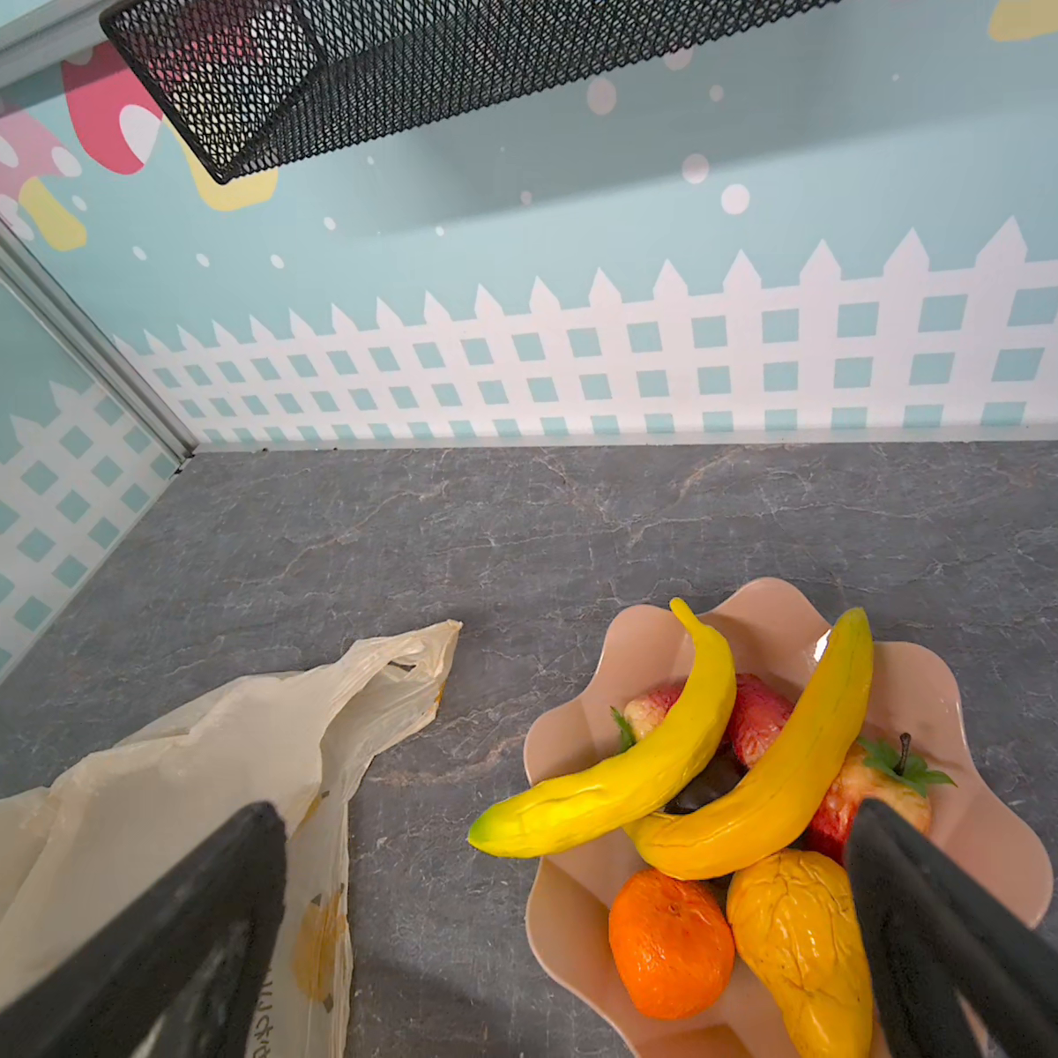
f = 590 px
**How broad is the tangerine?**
5.7 cm

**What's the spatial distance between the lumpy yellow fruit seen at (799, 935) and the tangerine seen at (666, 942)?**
6.0 cm

